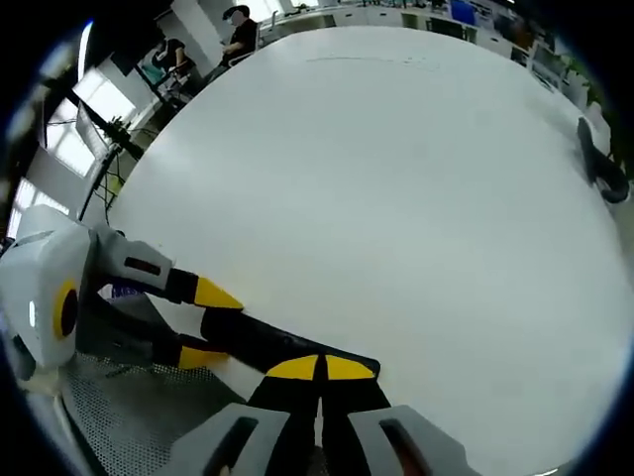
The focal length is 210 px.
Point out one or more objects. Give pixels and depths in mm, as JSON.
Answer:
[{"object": "remote", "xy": [282, 347], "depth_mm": 145}]

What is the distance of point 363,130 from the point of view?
20.5 centimetres

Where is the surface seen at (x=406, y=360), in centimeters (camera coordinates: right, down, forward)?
(6.3, 7.6, 12.6)

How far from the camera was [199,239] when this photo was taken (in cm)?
21.4

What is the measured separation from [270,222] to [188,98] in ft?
6.85

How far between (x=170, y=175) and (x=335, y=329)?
1.260ft

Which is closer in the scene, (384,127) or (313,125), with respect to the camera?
(384,127)

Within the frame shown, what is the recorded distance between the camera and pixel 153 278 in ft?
0.35

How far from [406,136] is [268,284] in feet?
0.68

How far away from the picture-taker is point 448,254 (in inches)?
5.57

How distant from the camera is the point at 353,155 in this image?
0.641 feet

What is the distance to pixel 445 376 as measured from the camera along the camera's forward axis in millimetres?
113

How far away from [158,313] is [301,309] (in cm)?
19.6

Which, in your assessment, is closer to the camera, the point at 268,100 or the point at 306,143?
the point at 306,143

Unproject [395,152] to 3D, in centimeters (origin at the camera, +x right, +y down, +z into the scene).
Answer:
(7.9, -10.4, 18.4)

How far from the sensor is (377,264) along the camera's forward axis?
155mm

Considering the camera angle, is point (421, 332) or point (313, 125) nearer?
point (421, 332)

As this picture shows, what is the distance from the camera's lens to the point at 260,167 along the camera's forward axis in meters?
0.23
